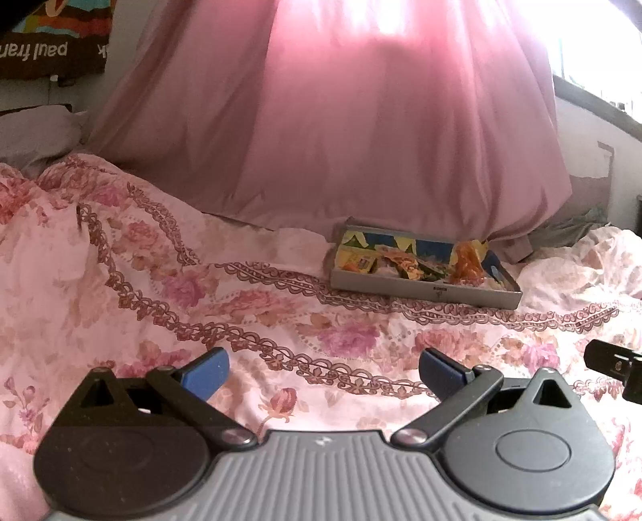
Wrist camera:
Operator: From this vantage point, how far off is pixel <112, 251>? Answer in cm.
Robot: 40.8 cm
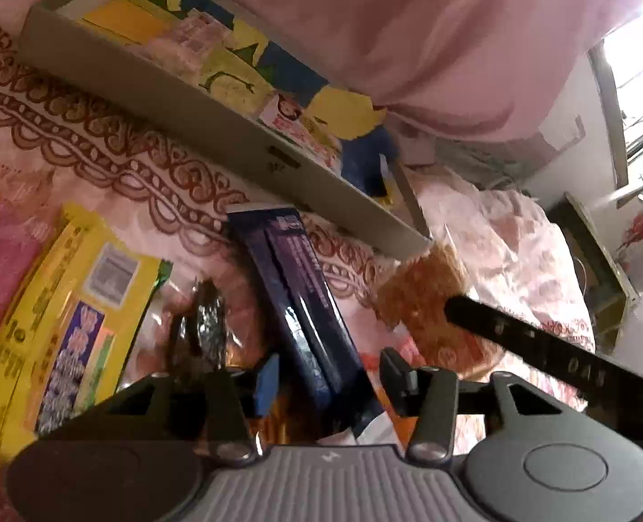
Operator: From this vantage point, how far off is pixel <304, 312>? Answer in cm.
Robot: 16.0 cm
